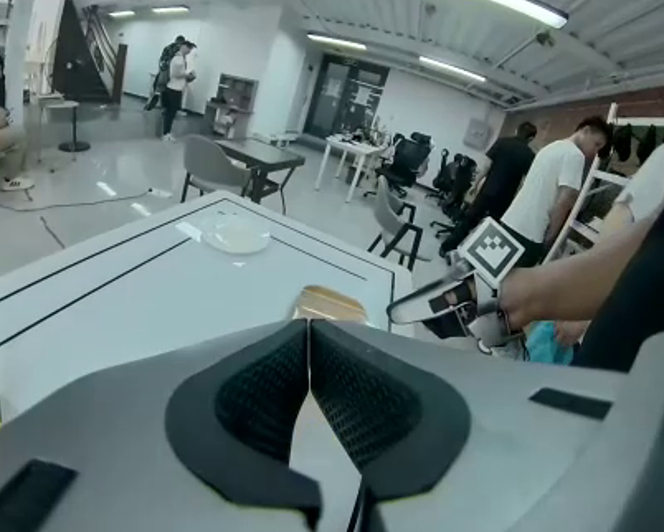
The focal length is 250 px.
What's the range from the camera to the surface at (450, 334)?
about 36 centimeters

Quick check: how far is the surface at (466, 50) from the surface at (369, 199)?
about 337 centimeters

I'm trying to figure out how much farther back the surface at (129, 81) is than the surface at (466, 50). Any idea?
about 56 centimeters

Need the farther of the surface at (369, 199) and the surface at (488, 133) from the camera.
the surface at (488, 133)

